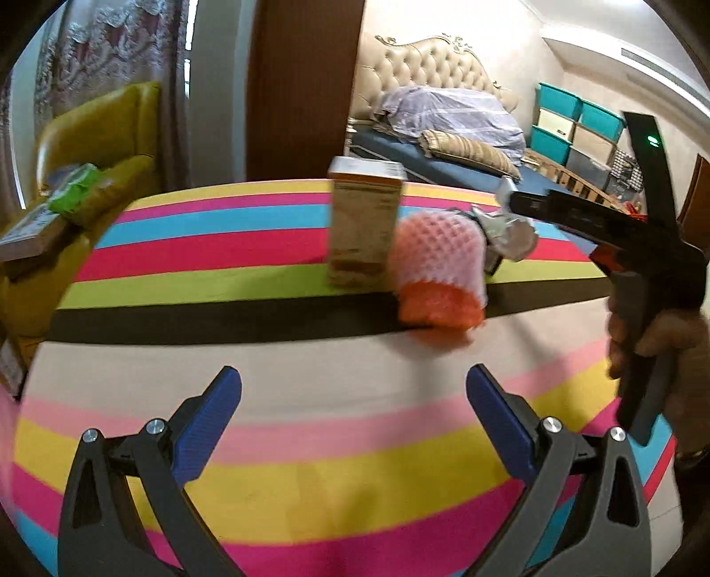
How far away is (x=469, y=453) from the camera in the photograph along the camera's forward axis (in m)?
0.137

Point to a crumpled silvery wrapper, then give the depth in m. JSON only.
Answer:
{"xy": [506, 231], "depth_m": 0.224}

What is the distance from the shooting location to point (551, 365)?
0.193m

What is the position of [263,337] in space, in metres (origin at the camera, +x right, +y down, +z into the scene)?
(-0.065, 0.032, 0.185)

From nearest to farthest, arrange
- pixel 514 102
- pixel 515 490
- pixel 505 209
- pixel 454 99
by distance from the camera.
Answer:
pixel 515 490, pixel 505 209, pixel 454 99, pixel 514 102

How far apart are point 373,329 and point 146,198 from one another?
1.423 ft

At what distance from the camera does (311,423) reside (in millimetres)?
145

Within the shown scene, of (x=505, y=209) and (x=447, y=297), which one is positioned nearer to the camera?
(x=447, y=297)

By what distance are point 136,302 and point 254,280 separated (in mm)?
118

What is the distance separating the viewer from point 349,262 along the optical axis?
217 mm

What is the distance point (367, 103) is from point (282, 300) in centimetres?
190.6

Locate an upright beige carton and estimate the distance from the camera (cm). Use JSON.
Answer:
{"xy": [364, 222], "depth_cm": 19.3}

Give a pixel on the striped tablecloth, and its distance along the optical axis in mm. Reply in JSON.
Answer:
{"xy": [311, 422], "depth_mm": 145}

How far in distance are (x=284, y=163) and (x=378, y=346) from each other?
24.40 inches

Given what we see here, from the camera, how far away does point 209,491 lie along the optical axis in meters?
0.102

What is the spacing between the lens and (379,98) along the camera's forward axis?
59.60 inches

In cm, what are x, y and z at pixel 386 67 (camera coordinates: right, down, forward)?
(21.9, -157.8, 144.3)

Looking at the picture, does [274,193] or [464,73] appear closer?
[274,193]

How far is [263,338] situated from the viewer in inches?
7.26

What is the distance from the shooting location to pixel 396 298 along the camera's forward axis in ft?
0.762
